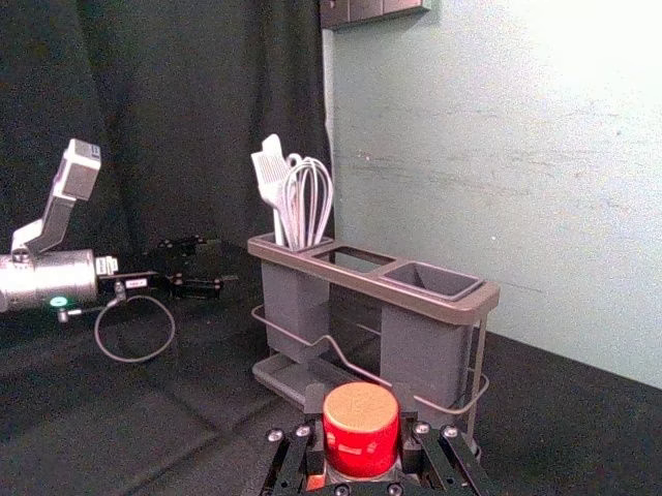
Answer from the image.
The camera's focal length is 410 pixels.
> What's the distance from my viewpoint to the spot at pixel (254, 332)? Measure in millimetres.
About 547 mm.
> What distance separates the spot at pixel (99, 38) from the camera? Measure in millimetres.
About 732 mm.
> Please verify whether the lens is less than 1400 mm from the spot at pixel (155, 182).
Yep.
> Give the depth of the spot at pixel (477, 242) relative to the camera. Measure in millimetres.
About 835 mm.
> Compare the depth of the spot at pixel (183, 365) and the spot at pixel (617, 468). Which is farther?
The spot at pixel (183, 365).
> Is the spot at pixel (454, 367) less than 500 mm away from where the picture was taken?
Yep.
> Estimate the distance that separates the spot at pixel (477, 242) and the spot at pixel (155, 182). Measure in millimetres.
About 689 mm.
